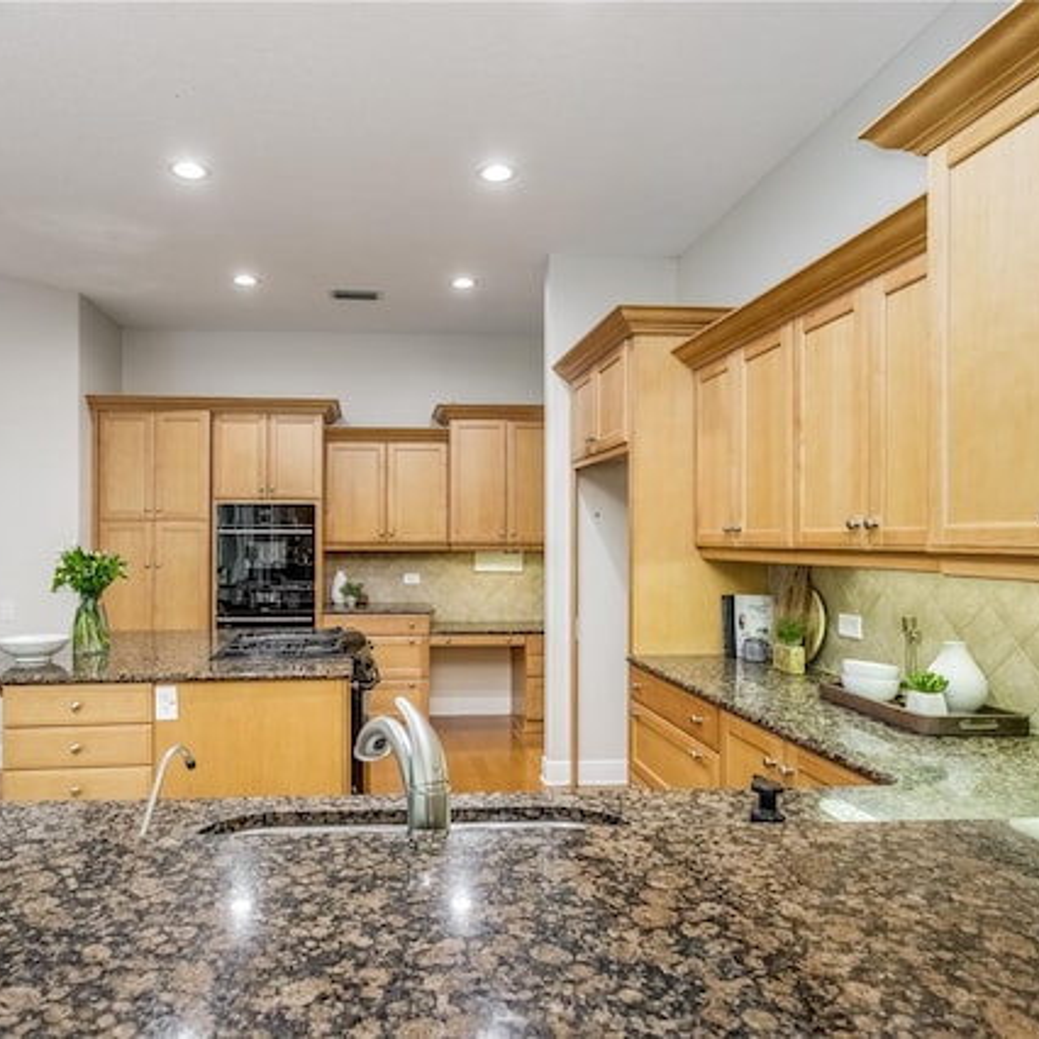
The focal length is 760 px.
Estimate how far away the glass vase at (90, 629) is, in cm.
312.9
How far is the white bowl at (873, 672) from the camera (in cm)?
233.2
